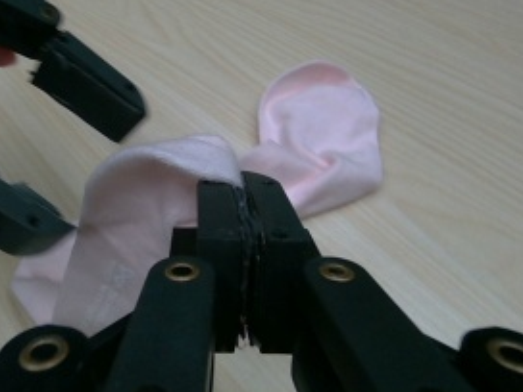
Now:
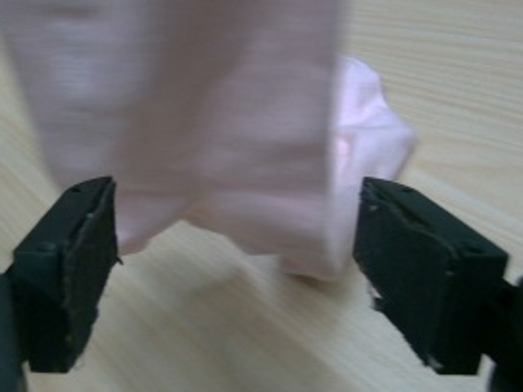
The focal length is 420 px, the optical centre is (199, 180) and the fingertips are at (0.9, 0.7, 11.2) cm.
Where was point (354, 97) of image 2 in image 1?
[351, 126]
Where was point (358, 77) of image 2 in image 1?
[360, 108]
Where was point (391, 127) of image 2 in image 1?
[368, 164]
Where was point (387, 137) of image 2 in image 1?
[361, 169]
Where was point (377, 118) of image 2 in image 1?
[362, 153]
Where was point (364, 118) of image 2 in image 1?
[351, 149]
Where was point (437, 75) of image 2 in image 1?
[426, 118]
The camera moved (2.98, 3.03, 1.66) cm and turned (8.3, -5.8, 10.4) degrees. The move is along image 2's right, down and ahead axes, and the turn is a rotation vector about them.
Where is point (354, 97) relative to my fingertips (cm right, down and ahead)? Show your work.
In image 1: (351, 126)
Lens distortion: small
Corrected for the turn = (351, 126) rotated by (-8.3, 5.8, -10.4) degrees = (391, 155)
Disparity in y = 155 − 97 = 58 px
Pixels from centre = 155 − 180 = -25 px
Depth = (focal length × move down − pixels from centre × move ahead) / disparity = (420 × 3.03 − (-25) × 1.66) / 58 = (1272.6 − (-41.5)) / 58 = 1314.1 / 58 = 22.7 cm
Right of the camera = (x − centre x) × depth / focal length = (354 − 199) × 22.7 / 420 = 8.4 cm
Down from the camera = (y − centre y) × depth / focal length = (97 − 180) × 22.7 / 420 = -4.5 cm
From the fingertips = (right, down, depth) − fingertips = (8.4, -4.5, 22.7) − (0.9, 0.7, 11.2) = (7.5, -5.2, 11.5) cm
Between the fingers? no
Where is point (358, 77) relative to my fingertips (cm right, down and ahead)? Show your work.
In image 1: (360, 108)
Lens distortion: small
Corrected for the turn = (360, 108) rotated by (-8.3, 5.8, -10.4) degrees = (396, 135)
Disparity in y = 135 − 77 = 58 px
Pixels from centre = 135 − 180 = -45 px
Depth = (focal length × move down − pixels from centre × move ahead) / disparity = (420 × 3.03 − (-45) × 1.66) / 58 = (1272.6 − (-74.7)) / 58 = 1347.3 / 58 = 23.2 cm
Right of the camera = (x − centre x) × depth / focal length = (358 − 199) × 23.2 / 420 = 8.8 cm
Down from the camera = (y − centre y) × depth / focal length = (77 − 180) × 23.2 / 420 = -5.7 cm
From the fingertips = (right, down, depth) − fingertips = (8.8, -5.7, 23.2) − (0.9, 0.7, 11.2) = (7.9, -6.4, 12.0) cm
Between the fingers? no
